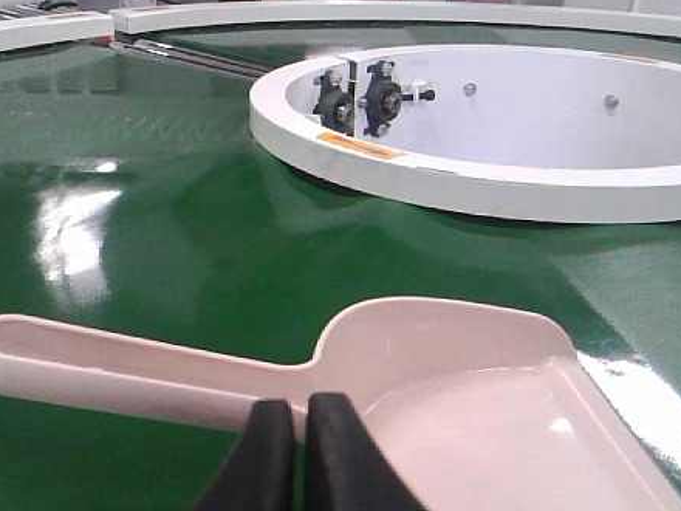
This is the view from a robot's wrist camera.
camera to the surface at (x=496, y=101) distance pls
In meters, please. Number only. 1.141
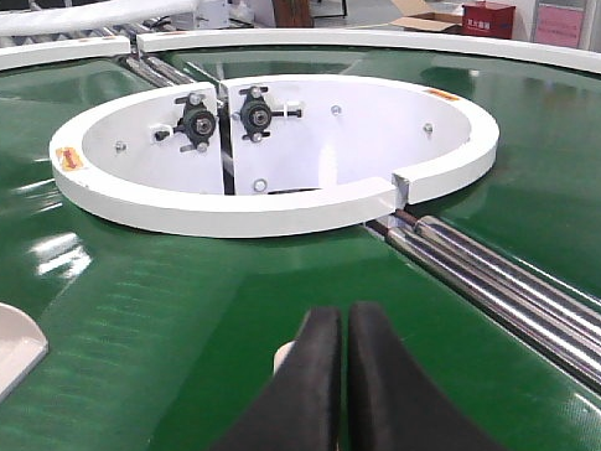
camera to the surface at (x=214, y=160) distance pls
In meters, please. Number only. 1.175
